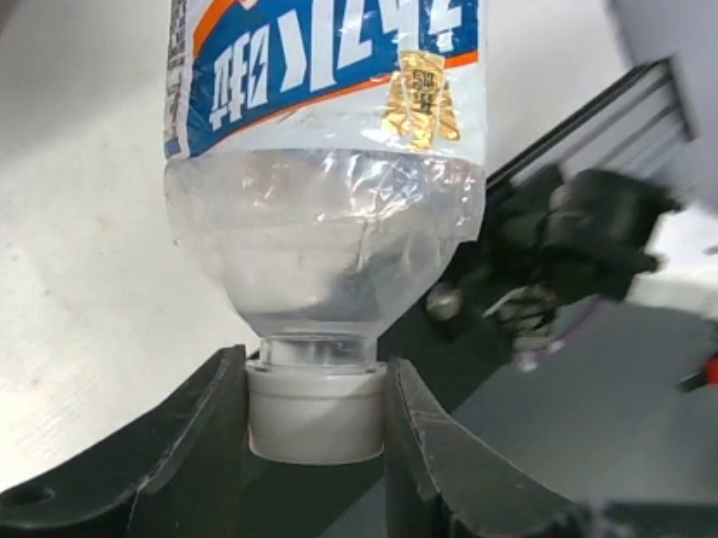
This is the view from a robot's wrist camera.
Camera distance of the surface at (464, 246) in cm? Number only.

55.9

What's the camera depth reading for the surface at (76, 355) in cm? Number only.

40.0

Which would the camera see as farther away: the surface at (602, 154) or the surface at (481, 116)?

surface at (602, 154)

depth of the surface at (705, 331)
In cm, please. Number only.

78.1

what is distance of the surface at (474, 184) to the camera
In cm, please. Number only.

13.2

